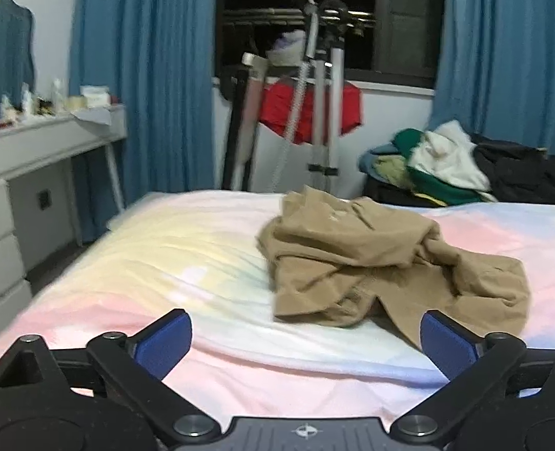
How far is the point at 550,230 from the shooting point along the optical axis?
1.978 feet

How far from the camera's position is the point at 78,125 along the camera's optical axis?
4.639 ft

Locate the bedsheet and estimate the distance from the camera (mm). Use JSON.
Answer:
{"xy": [150, 255], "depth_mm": 509}

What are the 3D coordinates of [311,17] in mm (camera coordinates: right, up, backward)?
(106, 719, -1178)

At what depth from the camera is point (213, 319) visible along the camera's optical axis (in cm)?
38.3

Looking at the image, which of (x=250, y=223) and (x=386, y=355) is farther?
(x=250, y=223)

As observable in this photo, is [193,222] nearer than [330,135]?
Yes

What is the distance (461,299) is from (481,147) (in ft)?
3.815

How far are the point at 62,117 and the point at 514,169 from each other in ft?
5.754

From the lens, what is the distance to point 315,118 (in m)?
1.410

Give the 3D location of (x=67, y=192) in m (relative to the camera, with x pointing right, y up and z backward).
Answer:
(-1.224, 0.183, -1.982)

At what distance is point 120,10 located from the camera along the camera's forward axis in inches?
69.42

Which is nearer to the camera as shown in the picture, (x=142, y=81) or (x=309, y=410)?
(x=309, y=410)

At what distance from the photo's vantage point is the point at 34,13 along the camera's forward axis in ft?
4.611

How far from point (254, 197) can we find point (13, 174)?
3.088 feet

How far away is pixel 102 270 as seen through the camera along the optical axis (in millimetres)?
470

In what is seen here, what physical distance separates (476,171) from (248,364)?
1226 mm

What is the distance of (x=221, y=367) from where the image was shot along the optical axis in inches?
12.54
